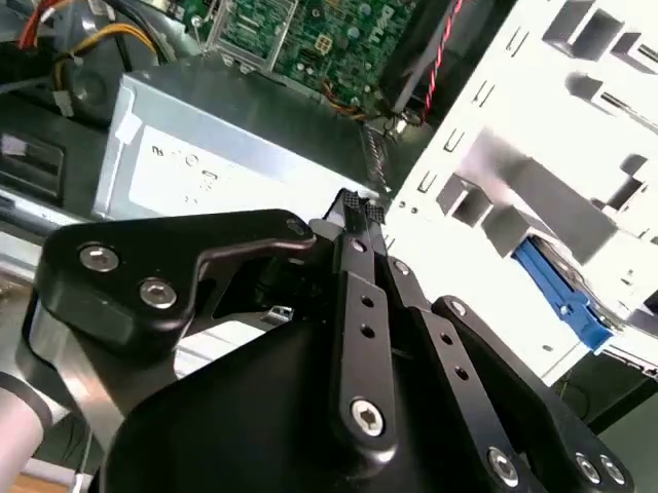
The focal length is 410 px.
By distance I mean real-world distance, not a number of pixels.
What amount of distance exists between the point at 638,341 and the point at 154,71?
0.333m

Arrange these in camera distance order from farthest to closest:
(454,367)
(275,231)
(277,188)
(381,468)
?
1. (277,188)
2. (275,231)
3. (454,367)
4. (381,468)

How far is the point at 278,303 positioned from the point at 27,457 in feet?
1.377

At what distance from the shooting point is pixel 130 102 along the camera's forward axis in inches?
7.47

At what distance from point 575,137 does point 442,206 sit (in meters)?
0.125

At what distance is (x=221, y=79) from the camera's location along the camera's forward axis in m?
0.254

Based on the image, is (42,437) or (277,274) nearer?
(277,274)

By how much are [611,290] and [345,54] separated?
0.367 metres

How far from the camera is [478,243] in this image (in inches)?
15.80

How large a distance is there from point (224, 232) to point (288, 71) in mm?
251

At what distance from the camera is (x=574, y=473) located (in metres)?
0.077

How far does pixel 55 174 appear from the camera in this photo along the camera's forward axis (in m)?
0.210

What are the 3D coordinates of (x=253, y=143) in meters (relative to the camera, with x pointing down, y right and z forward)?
(-0.049, -0.036, 0.199)

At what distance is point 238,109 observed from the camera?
0.216m

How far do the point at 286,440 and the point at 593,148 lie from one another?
385 mm

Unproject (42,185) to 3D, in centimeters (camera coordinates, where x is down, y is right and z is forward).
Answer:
(-3.1, -14.9, 21.1)

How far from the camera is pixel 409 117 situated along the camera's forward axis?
19.6 centimetres

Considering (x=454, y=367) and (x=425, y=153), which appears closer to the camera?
(x=454, y=367)

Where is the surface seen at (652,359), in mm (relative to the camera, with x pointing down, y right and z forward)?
(77, 216, 268)

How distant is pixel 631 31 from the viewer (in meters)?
0.290

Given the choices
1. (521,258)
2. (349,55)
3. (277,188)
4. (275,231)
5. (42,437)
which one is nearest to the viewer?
(275,231)

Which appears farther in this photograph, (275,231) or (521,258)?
(521,258)

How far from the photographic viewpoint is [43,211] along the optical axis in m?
0.208
